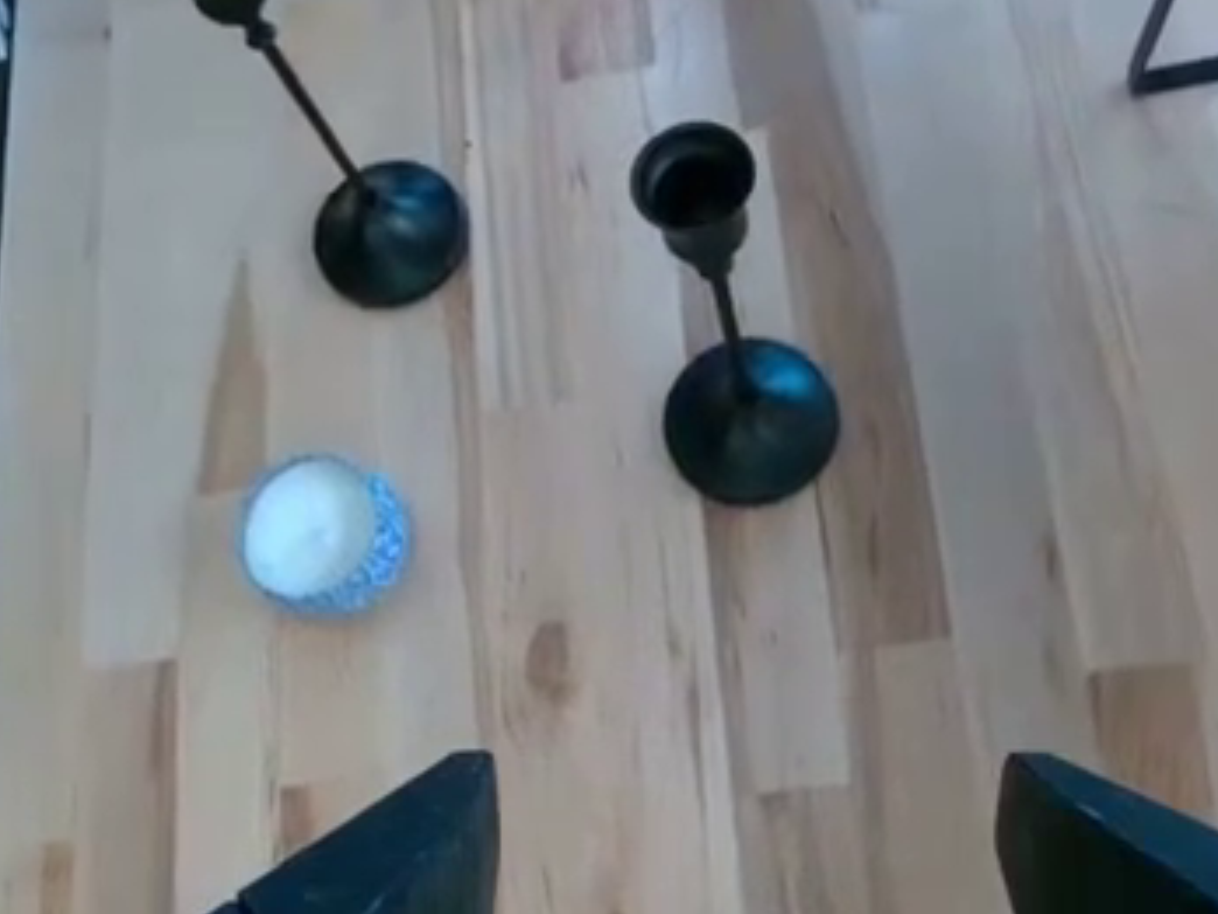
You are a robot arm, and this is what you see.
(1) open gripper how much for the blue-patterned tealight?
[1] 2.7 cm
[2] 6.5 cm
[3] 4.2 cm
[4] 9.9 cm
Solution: 2
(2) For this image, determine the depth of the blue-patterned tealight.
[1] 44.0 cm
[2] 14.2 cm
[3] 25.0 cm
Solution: 1
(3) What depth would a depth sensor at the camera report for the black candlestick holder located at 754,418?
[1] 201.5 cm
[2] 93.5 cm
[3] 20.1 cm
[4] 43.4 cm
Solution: 4
